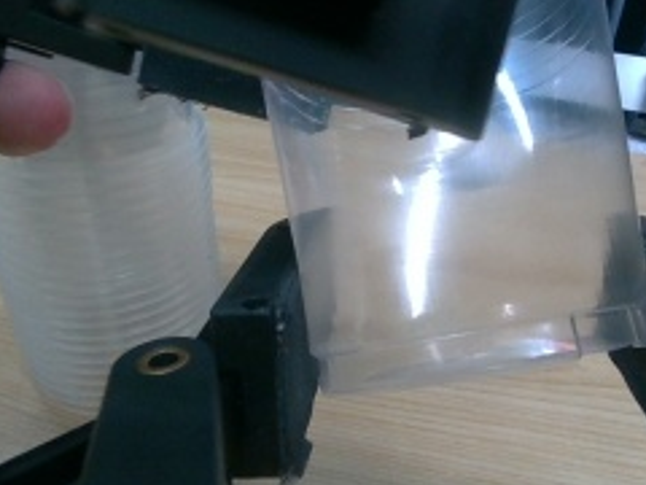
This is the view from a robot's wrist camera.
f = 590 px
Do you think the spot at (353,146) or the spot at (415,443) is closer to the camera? The spot at (353,146)
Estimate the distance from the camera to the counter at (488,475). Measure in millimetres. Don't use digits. One hundred ninety-one millimetres
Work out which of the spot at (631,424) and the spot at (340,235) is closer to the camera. The spot at (340,235)
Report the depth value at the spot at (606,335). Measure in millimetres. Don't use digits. Seventy-one millimetres
